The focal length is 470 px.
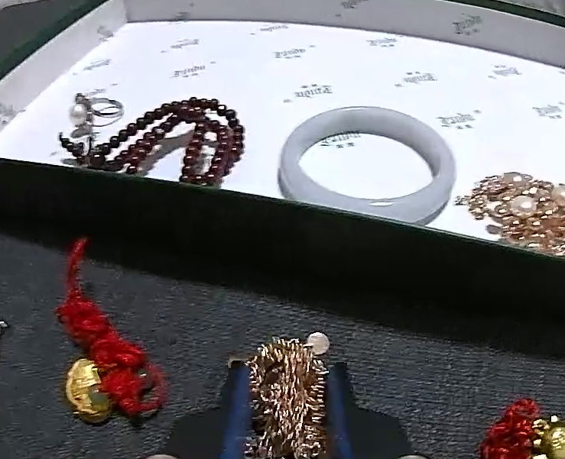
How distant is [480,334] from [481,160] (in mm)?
87

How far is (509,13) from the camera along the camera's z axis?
0.811 ft

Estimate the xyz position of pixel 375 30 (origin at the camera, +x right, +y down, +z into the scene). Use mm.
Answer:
(59, -130, 285)

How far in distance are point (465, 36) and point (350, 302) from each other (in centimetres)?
21.2

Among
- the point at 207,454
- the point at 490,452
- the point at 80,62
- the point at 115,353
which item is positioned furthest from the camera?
the point at 80,62

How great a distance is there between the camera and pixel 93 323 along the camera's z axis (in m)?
0.135

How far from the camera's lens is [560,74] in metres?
0.247

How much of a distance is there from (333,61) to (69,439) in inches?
8.99

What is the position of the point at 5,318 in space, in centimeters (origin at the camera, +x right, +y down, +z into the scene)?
(-10.2, 3.1, 15.1)

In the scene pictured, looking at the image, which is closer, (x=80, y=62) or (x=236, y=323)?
(x=236, y=323)

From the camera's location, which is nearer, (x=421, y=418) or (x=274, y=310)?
(x=421, y=418)

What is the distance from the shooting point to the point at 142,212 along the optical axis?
0.490 feet

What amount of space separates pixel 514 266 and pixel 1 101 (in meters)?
0.272

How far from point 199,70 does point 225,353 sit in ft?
0.592

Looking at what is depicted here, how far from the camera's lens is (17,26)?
0.430m

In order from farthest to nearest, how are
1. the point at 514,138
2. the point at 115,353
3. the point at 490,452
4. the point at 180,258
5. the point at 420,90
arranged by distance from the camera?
1. the point at 420,90
2. the point at 514,138
3. the point at 180,258
4. the point at 115,353
5. the point at 490,452

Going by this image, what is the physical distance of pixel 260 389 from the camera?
0.406ft

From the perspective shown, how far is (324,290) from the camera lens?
0.149 metres

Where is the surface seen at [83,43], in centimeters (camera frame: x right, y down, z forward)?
(-13.9, -13.2, 29.3)

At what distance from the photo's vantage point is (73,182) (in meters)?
0.149

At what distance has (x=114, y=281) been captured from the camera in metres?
0.159

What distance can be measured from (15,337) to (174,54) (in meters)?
0.202

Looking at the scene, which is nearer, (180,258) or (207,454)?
(207,454)
